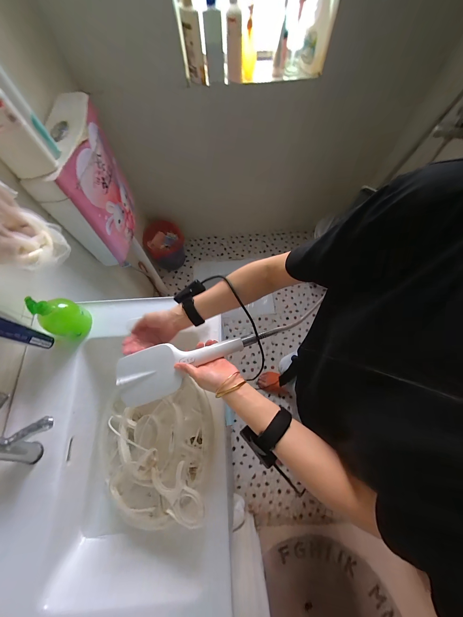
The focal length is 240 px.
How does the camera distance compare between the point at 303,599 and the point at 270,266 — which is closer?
the point at 270,266

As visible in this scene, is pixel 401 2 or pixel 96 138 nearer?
pixel 96 138

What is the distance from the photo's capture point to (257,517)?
1.115 m

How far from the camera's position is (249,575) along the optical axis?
0.781 metres

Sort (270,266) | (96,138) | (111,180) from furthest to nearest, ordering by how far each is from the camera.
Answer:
1. (111,180)
2. (96,138)
3. (270,266)

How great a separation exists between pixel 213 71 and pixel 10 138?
2.526 feet

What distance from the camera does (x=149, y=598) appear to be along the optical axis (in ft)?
1.471

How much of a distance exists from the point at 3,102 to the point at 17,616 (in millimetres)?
935

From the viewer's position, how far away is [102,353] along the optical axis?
0.646 meters

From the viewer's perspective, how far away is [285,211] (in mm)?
1546

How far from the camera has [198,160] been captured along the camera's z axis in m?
1.096

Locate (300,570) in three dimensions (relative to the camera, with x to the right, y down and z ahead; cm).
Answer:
(30.7, 115.8, 104.3)

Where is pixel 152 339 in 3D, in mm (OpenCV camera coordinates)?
(-174, 69, 522)

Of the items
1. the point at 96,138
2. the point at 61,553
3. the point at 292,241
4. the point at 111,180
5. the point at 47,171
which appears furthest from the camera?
the point at 292,241

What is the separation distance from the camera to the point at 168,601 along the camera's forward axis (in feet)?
1.455

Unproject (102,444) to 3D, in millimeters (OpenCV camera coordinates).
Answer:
(-328, 346, 598)

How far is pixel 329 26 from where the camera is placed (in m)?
0.771

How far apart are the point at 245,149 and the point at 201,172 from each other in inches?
10.55

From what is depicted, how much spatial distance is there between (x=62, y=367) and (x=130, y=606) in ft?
1.600

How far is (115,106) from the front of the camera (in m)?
0.942

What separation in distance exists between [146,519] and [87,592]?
146 mm

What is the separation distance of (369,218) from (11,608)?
85.0 centimetres

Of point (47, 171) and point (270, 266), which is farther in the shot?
point (47, 171)
